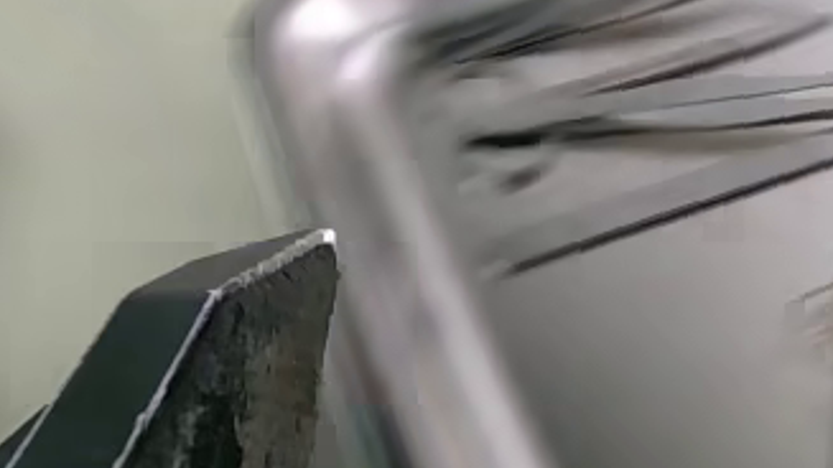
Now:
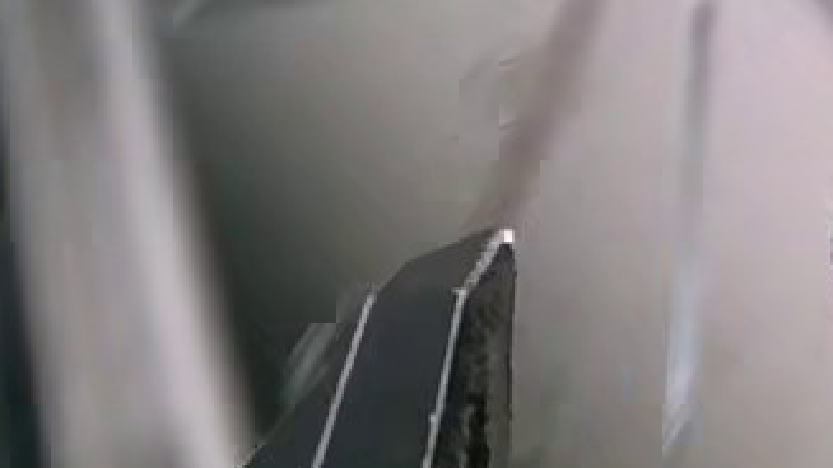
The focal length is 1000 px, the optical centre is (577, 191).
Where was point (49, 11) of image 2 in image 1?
[377, 285]
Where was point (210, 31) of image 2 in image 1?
[527, 289]
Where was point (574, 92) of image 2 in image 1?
out of view
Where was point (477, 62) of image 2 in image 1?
[790, 293]
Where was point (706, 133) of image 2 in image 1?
out of view
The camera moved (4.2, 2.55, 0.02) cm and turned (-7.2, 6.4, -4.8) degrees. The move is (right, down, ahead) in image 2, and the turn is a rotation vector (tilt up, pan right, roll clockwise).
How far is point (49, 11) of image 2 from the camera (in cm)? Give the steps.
In image 1: (377, 285)
Lens distortion: small
Without the rotation = (377, 285) rotated by (7.2, -6.4, 4.8) degrees = (256, 138)
Shift in x = 256 - 49 = 207 px
Pixels from centre = 256 - 577 = -321 px
Depth = (focal length * move right - pixels from centre * move ahead) / shift = (1000 * 4.2 - (-321) * 0.02) / 207 = (4200 - (-6.42)) / 207 = 4206.42 / 207 = 20.3 cm
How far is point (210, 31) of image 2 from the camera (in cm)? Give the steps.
In image 1: (527, 289)
Lens distortion: small
Without the rotation = (527, 289) rotated by (7.2, -6.4, 4.8) degrees = (411, 154)
Shift in x = 411 - 210 = 201 px
Pixels from centre = 411 - 577 = -166 px
Depth = (focal length * move right - pixels from centre * move ahead) / shift = (1000 * 4.2 - (-166) * 0.02) / 201 = (4200 - (-3.32)) / 201 = 4203.32 / 201 = 20.9 cm
